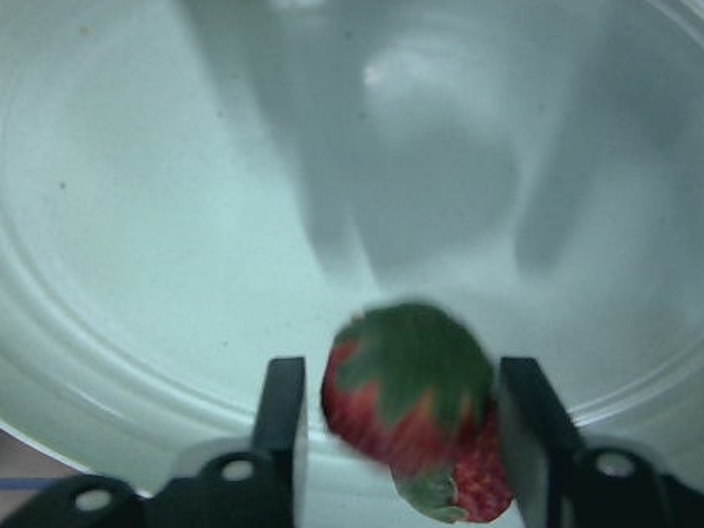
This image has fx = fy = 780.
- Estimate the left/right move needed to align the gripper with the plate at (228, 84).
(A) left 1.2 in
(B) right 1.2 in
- A
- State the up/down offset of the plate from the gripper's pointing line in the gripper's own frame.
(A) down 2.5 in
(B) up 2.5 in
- B
